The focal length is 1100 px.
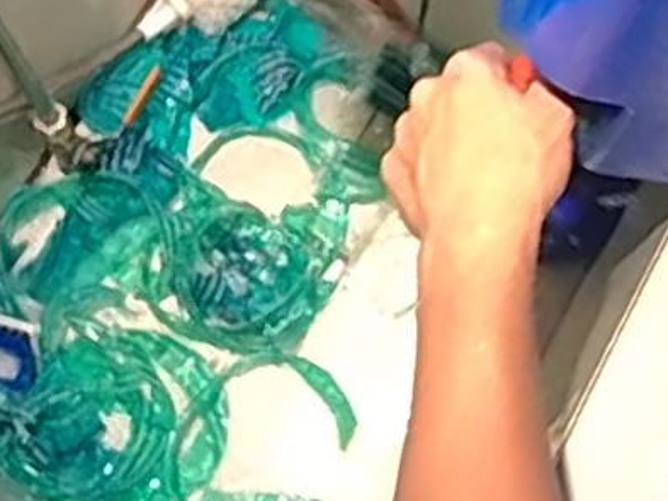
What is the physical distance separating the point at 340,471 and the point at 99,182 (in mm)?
322

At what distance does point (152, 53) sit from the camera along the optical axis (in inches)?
38.58

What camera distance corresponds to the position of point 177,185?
3.163 feet

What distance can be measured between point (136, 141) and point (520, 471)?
65.0 centimetres

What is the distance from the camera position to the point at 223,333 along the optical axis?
0.94 m

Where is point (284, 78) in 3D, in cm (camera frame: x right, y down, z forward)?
(-4.4, -15.3, 97.5)

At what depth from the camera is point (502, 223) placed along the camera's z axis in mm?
451

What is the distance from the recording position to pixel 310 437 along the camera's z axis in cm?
91.2

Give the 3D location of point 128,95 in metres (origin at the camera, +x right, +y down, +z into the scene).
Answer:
(-0.181, -0.136, 0.968)

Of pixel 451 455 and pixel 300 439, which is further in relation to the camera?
pixel 300 439

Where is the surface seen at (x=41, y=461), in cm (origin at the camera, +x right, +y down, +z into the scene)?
(-23.6, 17.0, 89.2)

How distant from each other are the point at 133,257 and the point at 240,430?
177 millimetres

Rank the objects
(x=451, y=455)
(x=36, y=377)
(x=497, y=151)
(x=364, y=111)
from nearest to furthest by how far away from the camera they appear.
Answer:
(x=451, y=455) → (x=497, y=151) → (x=36, y=377) → (x=364, y=111)

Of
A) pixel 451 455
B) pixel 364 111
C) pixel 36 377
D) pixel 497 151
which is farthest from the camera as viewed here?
pixel 364 111

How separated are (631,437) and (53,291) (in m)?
0.55

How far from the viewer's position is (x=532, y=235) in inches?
17.93

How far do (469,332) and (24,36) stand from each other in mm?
691

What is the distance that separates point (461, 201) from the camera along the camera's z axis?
1.516 ft

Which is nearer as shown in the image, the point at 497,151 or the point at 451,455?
the point at 451,455

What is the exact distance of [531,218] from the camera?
456 millimetres

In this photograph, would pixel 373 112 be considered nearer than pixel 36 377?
No

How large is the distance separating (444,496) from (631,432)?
19.0 centimetres

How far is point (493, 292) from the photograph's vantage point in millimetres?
434
